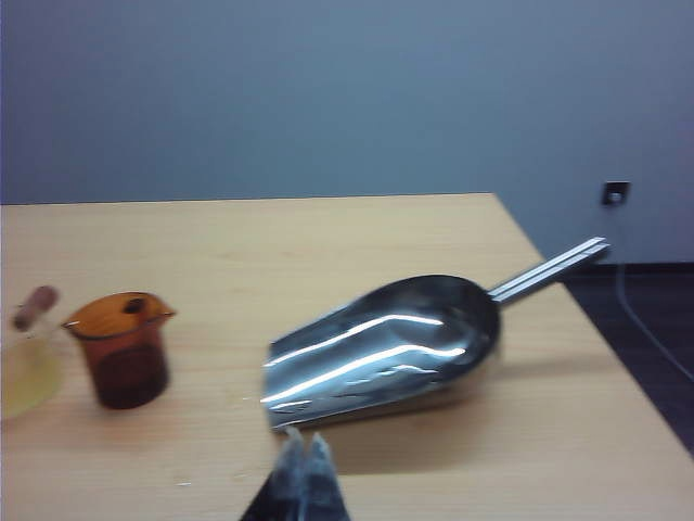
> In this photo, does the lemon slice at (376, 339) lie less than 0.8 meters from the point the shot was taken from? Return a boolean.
I'd need a view that shows the lemon slice, and this one doesn't.
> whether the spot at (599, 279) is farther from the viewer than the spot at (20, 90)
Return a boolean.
true
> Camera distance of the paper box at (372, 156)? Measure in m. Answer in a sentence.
I don't see the paper box anywhere in the frame.
